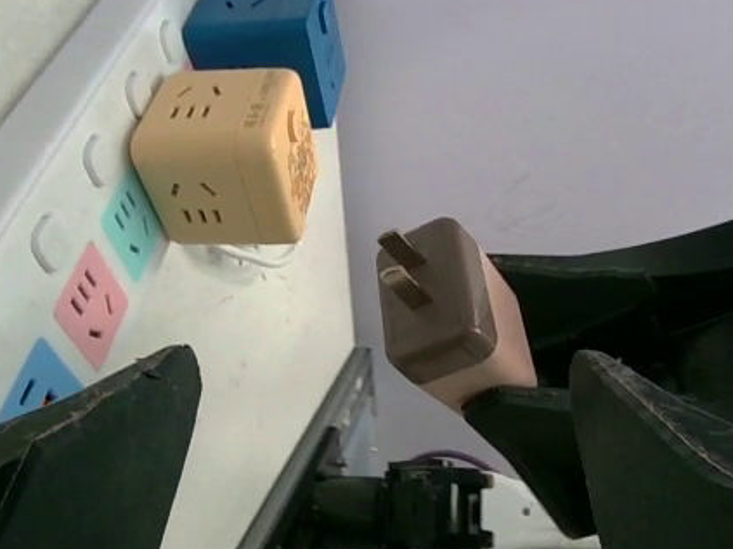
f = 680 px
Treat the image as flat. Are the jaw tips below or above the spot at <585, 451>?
Above.

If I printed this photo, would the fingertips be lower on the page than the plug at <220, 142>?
Yes.

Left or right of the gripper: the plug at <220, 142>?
Left.

